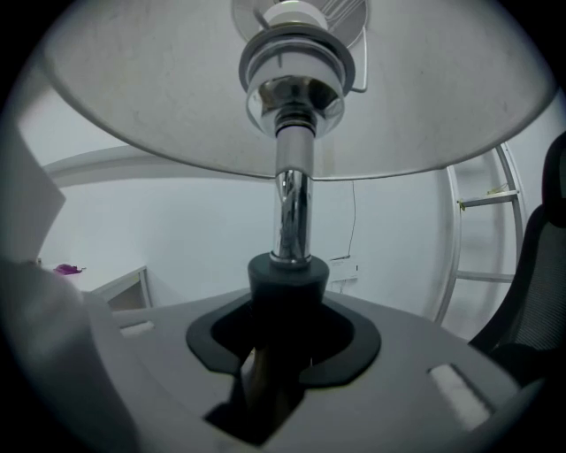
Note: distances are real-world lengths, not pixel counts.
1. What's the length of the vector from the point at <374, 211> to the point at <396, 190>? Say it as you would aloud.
twenty-four centimetres
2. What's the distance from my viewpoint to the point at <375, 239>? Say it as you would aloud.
ninety-six centimetres
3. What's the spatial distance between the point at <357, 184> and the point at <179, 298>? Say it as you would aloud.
one hundred sixty-three centimetres
